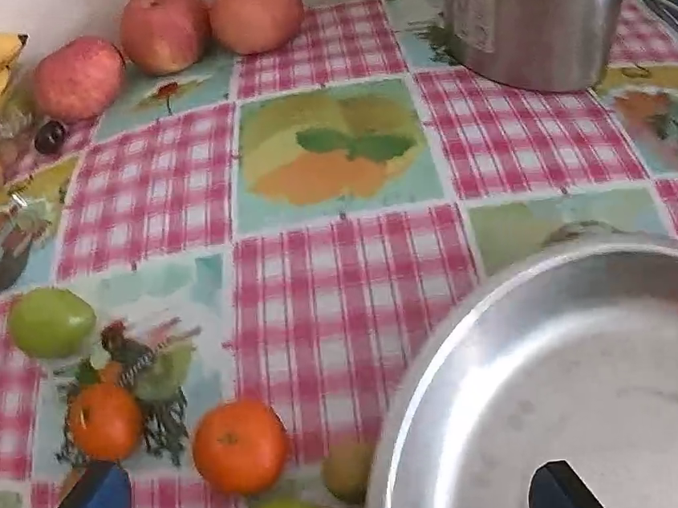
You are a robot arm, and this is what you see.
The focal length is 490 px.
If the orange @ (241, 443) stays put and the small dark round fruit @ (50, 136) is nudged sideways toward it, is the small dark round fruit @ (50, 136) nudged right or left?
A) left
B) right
B) right
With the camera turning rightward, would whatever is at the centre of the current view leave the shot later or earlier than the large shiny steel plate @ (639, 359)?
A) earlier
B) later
A) earlier
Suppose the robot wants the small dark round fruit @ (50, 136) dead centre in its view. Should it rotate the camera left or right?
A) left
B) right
A) left
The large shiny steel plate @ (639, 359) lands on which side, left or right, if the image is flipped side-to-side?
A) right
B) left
B) left
